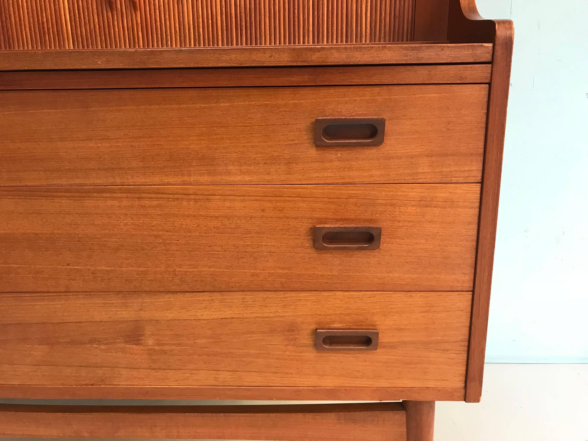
(1) Find out if the spot at (411,1) is farther than 70 inches from the camera
Solution: no
(2) Give me the depth of the oval handle cutout at pixel (349,131). Tell me briefly.
Solution: The oval handle cutout at pixel (349,131) sits about 35.4 inches away.
(3) Depth of the spot at (360,56) from the viewer? Tell me briefly.
Solution: About 33.3 inches from the camera.
(4) How far is the spot at (411,1) from the oval handle cutout at pixel (349,131)? Tell me briefly.
Solution: The distance is about 13.9 inches.
